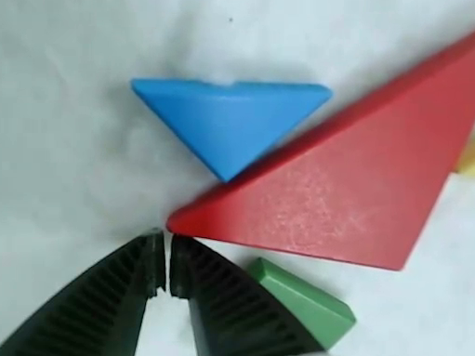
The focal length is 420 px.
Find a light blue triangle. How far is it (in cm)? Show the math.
Pixel: (232, 113)
Endpoints: (228, 180), (232, 84)
Size in pixels = √((232 − 228)² + (180 − 84)²) = 96 px
Actual size ≈ 2.4 cm
Distance = focal length × actual size / size in pixels = 420 × 2.4 / 96 = 10.5 cm
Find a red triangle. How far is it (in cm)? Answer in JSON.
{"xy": [329, 198], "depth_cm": 11.1}
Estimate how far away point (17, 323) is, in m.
0.14
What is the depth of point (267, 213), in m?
0.11
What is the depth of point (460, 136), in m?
0.10
